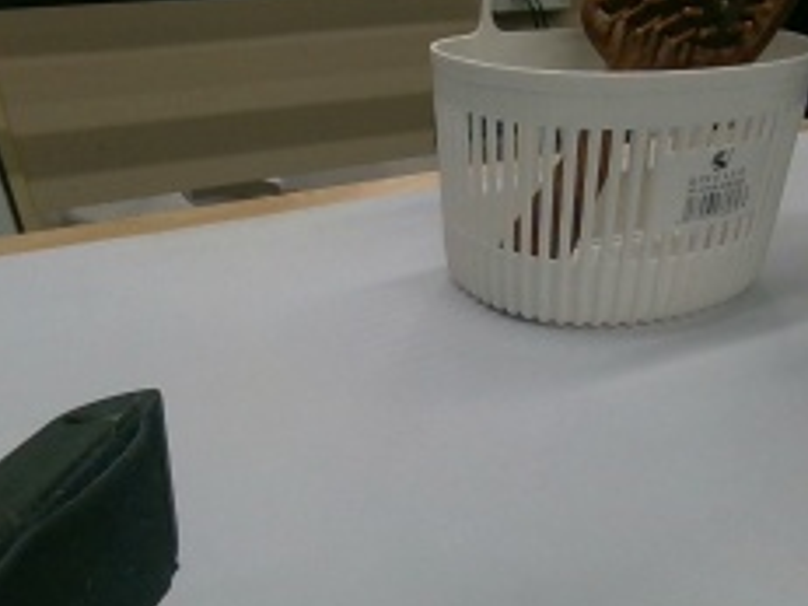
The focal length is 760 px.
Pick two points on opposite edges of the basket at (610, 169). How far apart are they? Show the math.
Real span ≈ 14.0 cm
Edge pixels: (438, 117), (773, 205)
Span in pixels = √((773 − 438)² + (205 − 117)²) = 346 px
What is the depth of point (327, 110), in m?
1.471
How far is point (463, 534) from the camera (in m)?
0.213
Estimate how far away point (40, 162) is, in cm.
130.4
